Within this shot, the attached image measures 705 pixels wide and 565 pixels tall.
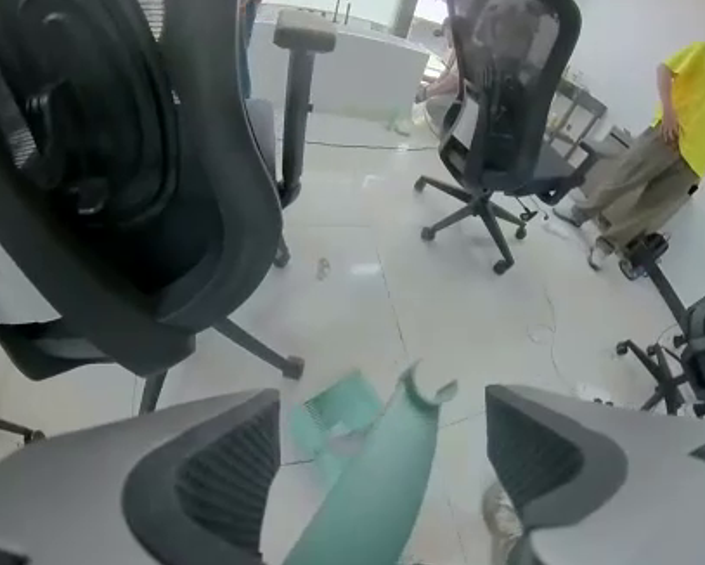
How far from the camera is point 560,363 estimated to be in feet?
4.189

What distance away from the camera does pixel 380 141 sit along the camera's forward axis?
2.297 m

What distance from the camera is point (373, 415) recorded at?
1043 millimetres

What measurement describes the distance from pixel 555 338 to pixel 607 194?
1747 mm

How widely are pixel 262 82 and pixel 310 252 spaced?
204.0cm

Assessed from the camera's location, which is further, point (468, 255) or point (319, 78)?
point (319, 78)

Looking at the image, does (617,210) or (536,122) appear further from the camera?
(617,210)

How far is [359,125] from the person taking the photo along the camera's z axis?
2428 millimetres

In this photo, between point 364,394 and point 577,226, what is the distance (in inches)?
112.55

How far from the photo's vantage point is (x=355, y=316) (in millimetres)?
1289

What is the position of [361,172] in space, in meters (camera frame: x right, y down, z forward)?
(0.055, -0.862, 1.943)

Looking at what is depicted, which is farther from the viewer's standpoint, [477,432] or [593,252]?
[593,252]

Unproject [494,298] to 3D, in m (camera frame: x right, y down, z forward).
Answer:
(0.867, 0.114, 1.465)

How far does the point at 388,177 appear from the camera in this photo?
1.966 metres

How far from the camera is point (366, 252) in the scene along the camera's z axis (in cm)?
151.2

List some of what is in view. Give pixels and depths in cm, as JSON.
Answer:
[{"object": "pan", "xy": [331, 416], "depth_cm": 102.7}]

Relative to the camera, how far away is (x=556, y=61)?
472 millimetres

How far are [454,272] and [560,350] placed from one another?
2.808ft
